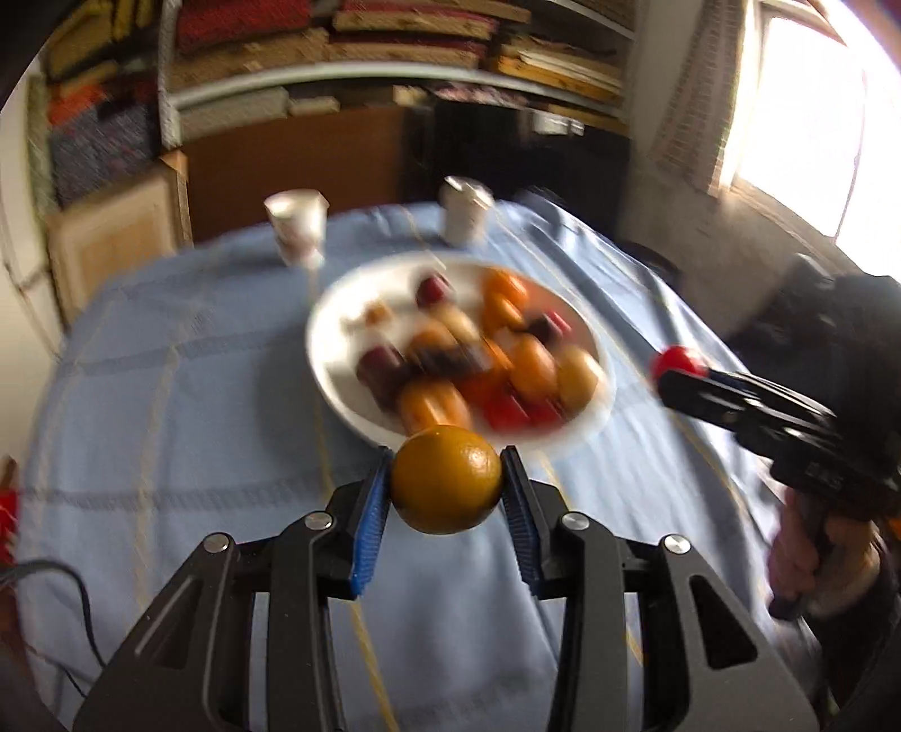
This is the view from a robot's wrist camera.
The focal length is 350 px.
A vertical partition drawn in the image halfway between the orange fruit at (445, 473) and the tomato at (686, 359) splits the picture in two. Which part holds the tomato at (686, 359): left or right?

Right

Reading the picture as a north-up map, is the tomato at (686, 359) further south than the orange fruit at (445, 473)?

No

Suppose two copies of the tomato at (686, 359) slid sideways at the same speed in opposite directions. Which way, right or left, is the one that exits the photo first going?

Right

